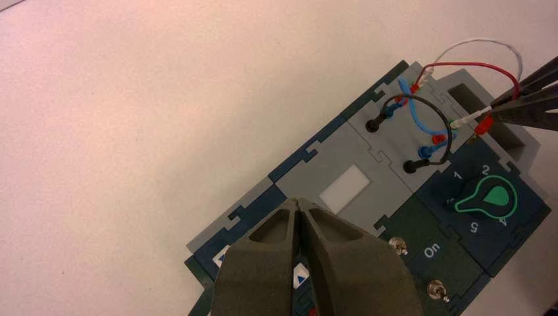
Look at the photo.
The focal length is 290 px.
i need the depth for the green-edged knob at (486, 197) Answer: 10.5 inches
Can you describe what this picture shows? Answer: A board of grey and dark interlocking panels with plugged-in wires, switches and a knob lies on a pale surface, with dark gripper fingers reaching in from the bottom and the right.
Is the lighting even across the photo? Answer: No, the pale surface is brightly lit and pinkish in places, while the dark panels and gripper fingers are much dimmer.
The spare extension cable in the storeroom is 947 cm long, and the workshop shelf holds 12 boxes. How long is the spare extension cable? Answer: The spare extension cable is 947 cm long.
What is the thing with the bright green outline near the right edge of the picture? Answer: It is a dark green rotary knob with numbers marked around it.
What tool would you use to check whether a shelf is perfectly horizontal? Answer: A spirit level
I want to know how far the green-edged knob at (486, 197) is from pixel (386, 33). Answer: 10.6 inches
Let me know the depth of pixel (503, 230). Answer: 11.1 inches
